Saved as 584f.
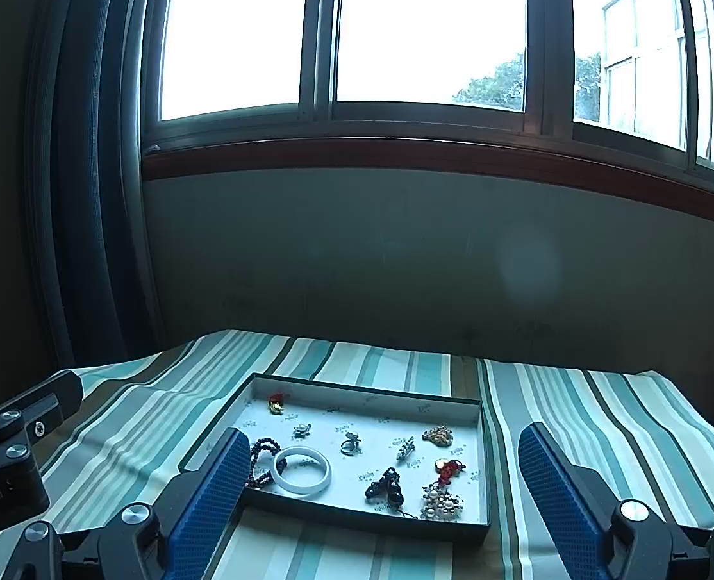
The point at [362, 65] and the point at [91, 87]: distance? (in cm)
~69.5 centimeters.
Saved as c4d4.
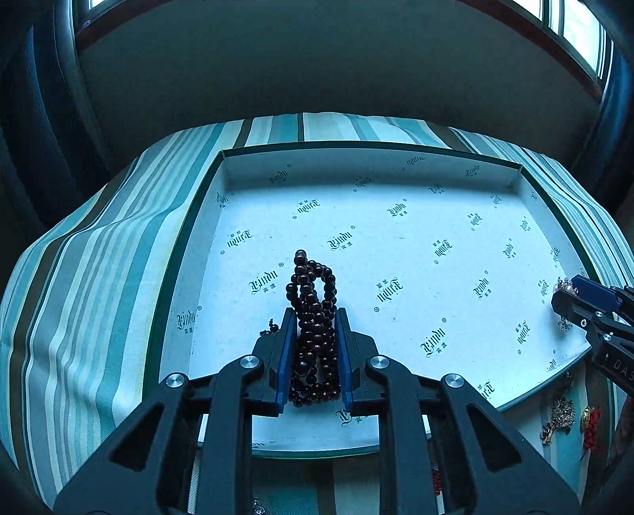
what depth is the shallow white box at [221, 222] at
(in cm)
~18.3 centimeters.
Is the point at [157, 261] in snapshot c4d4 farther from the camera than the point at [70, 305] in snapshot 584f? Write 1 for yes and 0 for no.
0
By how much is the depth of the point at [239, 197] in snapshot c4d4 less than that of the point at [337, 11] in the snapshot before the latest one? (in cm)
64.8 centimeters.
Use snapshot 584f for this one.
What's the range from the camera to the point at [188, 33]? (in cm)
~93.0 centimeters.
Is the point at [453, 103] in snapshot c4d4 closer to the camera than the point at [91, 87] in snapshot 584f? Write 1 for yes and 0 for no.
1
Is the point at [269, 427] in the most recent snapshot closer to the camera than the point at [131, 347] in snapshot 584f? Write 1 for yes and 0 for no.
1
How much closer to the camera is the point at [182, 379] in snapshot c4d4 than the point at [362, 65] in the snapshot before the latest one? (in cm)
86.5 centimeters.
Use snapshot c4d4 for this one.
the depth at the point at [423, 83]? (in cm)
~46.1 centimeters.
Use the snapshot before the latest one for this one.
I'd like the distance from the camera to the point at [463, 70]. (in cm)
~88.7 centimeters.
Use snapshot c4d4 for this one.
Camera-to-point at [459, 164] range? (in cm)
~20.5 centimeters.
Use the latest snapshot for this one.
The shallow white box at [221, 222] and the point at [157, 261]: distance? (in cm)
~6.2 centimeters.
